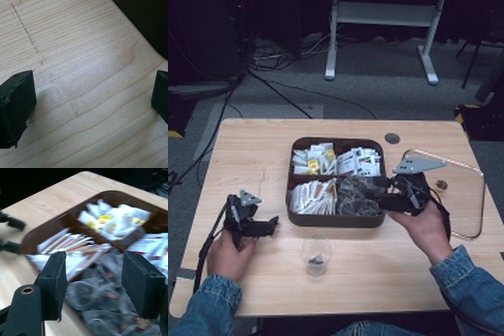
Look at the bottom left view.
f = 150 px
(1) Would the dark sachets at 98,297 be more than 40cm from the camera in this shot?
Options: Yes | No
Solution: No
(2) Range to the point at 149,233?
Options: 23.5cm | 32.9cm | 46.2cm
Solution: 32.9cm
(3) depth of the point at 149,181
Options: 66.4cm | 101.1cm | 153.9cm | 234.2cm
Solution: 153.9cm
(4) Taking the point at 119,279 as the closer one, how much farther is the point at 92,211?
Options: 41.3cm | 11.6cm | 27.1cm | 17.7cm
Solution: 11.6cm
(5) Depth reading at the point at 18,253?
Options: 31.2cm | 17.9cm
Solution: 31.2cm
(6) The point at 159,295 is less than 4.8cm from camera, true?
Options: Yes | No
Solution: No
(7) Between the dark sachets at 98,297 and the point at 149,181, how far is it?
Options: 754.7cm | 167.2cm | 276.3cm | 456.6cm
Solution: 167.2cm
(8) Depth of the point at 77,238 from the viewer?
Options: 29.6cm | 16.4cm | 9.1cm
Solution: 29.6cm
